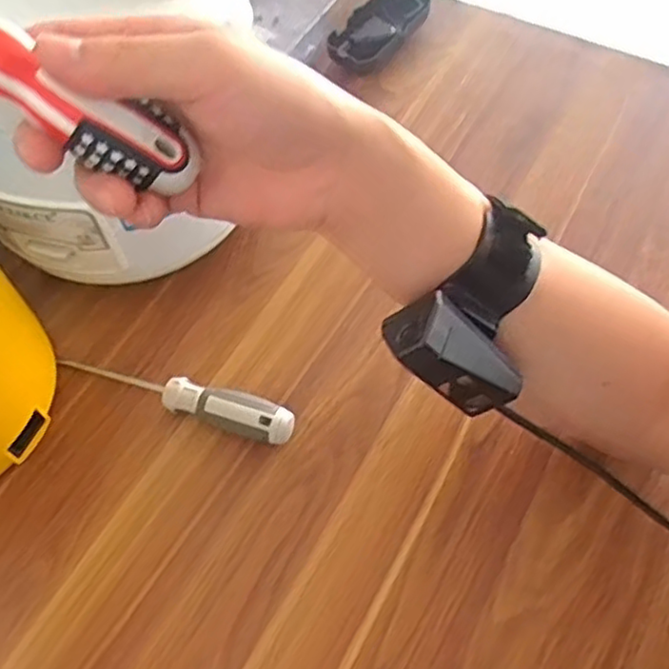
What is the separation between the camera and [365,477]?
0.413 meters

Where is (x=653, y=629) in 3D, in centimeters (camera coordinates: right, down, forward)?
(18.2, 16.8, 37.7)

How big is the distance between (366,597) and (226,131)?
0.882 feet

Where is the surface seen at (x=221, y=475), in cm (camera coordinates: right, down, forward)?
(-7.3, 9.0, 41.5)

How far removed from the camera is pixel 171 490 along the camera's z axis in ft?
1.353

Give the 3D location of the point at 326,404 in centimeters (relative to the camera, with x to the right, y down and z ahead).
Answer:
(-0.5, 4.8, 44.0)

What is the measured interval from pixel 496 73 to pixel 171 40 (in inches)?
17.46

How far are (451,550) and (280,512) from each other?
106 mm

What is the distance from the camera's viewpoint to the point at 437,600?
379mm

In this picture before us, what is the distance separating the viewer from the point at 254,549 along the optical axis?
1.283 feet

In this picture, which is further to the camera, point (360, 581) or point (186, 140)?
point (360, 581)

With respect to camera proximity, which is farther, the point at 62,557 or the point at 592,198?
the point at 592,198

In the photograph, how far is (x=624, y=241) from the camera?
50.3 cm

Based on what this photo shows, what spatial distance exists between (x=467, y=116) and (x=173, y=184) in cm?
38.6

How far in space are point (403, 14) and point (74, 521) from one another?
52.4 centimetres

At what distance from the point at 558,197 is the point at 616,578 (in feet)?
0.963

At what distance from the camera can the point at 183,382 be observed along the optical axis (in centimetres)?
42.9

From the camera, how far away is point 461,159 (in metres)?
0.581

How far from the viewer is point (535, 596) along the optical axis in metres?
0.386

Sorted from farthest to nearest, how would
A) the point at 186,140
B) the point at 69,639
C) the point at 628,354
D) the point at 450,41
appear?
the point at 450,41 > the point at 69,639 > the point at 628,354 > the point at 186,140

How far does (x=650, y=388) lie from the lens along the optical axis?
0.334 meters

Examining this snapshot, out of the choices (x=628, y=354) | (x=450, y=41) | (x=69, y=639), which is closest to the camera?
(x=628, y=354)
